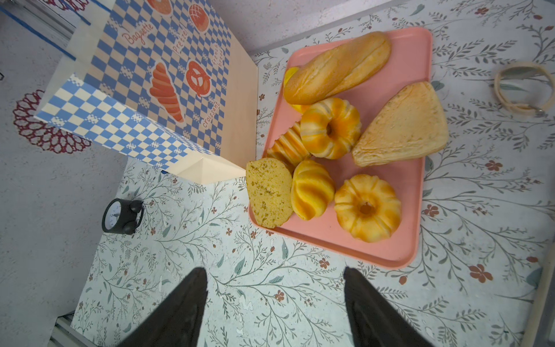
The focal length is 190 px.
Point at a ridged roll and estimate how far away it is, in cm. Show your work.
Location: (312, 189)
Endpoints: (312, 160), (312, 217)
Apparent size = 217 - 160 = 57 px
Physical size ≈ 8.1 cm
Depth = focal length · physical size / apparent size = 190 · 8.1 / 57 = 27.0 cm
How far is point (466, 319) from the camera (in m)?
0.217
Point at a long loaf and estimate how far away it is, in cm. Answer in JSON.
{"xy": [336, 67], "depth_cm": 31.4}
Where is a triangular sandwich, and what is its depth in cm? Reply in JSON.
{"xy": [402, 125], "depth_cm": 26.3}
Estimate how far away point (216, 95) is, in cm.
34.4
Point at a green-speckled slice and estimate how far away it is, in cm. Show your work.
Location: (269, 191)
Endpoints: (268, 157), (270, 228)
Apparent size = √((270 - 268)² + (228 - 157)²) = 71 px
Physical size ≈ 11.2 cm
Depth = focal length · physical size / apparent size = 190 · 11.2 / 71 = 30.0 cm
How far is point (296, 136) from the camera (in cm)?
33.8
